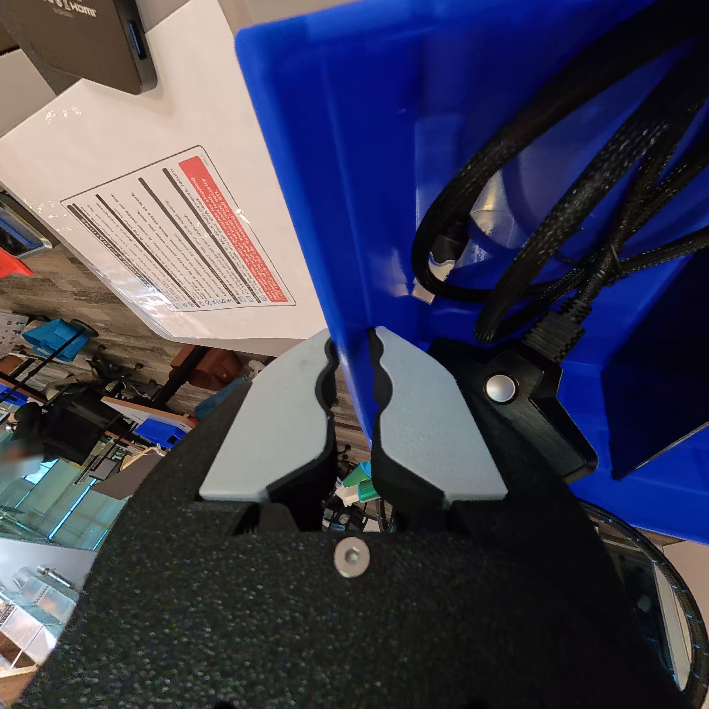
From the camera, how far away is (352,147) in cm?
9.3

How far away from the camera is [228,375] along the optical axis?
2371 mm

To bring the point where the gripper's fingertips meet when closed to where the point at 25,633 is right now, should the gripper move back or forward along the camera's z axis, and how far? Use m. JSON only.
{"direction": "forward", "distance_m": 3.711}

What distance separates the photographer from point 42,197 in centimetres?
25.6

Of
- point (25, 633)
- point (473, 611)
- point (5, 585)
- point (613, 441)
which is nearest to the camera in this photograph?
point (473, 611)

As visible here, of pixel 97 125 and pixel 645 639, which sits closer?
pixel 645 639

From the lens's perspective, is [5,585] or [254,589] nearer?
[254,589]

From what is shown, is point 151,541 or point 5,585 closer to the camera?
point 151,541

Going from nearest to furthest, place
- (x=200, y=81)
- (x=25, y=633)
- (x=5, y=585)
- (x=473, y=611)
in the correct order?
(x=473, y=611) < (x=200, y=81) < (x=25, y=633) < (x=5, y=585)

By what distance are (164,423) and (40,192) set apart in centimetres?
200.4

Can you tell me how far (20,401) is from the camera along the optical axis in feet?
9.256

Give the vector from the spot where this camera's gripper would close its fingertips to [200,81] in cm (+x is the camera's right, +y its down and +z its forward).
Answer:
(-7.8, -12.9, 0.8)

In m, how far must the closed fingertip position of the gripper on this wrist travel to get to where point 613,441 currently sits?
0.173

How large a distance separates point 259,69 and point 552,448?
16.9cm

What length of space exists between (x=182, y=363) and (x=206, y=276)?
7.046 feet

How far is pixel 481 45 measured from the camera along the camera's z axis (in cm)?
10.6

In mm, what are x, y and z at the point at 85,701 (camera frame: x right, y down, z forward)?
(-33, 43, 37)

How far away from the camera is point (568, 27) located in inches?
3.57

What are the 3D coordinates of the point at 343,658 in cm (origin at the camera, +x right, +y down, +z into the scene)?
(-0.1, 4.0, 4.0)

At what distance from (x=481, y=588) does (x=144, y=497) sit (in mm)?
66

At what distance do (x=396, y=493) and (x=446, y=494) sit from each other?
0.043ft

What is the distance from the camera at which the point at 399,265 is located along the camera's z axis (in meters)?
0.158

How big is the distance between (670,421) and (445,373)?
12.4 centimetres

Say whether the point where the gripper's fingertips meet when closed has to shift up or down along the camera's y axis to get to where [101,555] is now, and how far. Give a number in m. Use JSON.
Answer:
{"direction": "down", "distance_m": 0.046}

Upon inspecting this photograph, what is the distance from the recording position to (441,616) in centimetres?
4.3

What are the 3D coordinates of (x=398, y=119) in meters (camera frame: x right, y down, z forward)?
(0.018, -0.093, 0.117)

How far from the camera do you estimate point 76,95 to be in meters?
0.177
